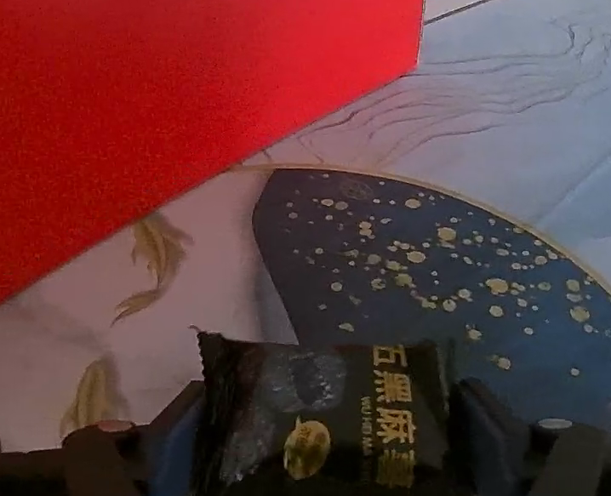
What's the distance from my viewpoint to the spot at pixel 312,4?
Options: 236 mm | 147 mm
236 mm

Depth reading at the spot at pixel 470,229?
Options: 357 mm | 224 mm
224 mm

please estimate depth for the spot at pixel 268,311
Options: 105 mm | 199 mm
199 mm

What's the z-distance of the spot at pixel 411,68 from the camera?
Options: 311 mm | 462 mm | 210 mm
311 mm

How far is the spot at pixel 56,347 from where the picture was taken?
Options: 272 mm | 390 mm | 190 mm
190 mm

